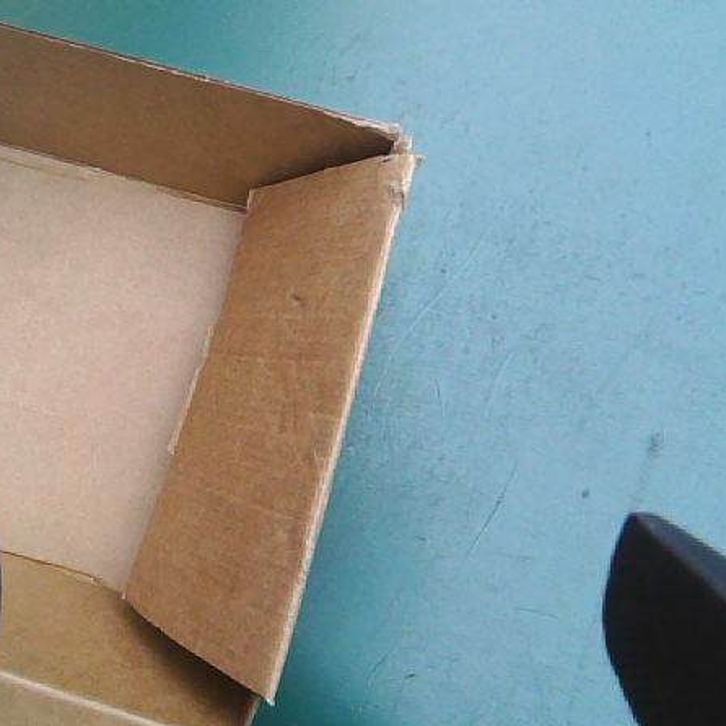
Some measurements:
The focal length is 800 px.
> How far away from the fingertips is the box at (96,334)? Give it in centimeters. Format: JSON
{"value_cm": 25.1}
